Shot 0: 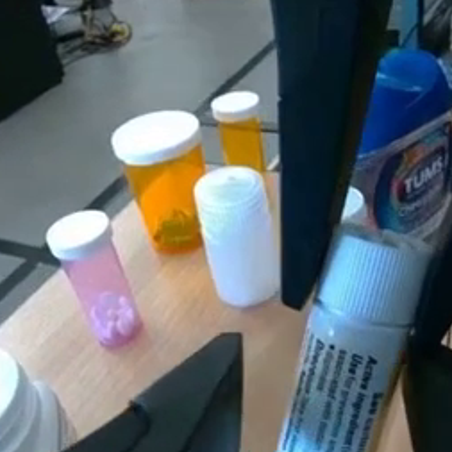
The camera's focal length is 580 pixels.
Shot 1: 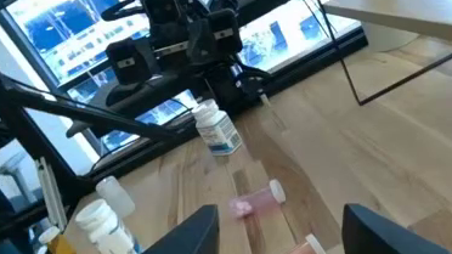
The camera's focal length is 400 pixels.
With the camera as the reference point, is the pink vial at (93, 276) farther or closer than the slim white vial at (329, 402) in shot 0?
farther
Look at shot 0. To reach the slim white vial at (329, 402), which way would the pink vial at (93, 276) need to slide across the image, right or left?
right
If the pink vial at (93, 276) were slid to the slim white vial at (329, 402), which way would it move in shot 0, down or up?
down
